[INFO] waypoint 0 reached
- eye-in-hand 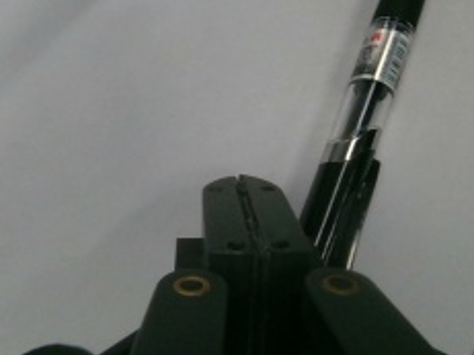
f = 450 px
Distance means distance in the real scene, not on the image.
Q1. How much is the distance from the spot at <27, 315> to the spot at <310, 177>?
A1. About 3 inches.

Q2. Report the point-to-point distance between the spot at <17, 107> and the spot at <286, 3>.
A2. About 3 inches.

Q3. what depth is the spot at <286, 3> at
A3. About 5 inches.

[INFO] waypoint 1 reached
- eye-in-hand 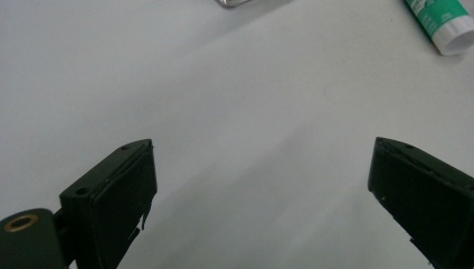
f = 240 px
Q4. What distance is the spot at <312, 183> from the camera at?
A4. About 5 inches.

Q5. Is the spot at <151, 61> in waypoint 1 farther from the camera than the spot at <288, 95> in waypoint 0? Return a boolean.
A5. True

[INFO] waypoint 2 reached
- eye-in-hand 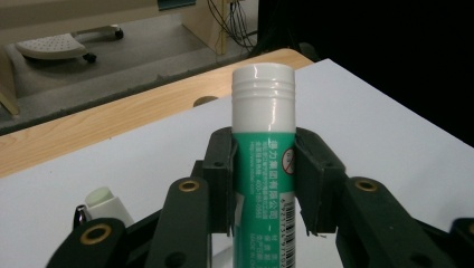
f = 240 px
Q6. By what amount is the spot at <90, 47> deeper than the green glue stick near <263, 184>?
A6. About 63 inches.

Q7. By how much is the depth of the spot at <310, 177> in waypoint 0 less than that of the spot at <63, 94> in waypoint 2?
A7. 48 inches.

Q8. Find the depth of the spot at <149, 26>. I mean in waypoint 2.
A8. About 77 inches.

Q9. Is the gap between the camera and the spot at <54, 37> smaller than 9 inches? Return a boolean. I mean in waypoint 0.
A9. True

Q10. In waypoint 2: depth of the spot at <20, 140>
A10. About 12 inches.

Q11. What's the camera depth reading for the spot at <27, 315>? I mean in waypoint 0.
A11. About 4 inches.

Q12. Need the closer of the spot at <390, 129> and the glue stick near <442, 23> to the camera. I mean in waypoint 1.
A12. The spot at <390, 129>.

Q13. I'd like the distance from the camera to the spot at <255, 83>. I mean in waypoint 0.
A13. About 5 inches.

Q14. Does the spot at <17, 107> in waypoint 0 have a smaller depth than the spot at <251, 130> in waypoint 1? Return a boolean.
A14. True

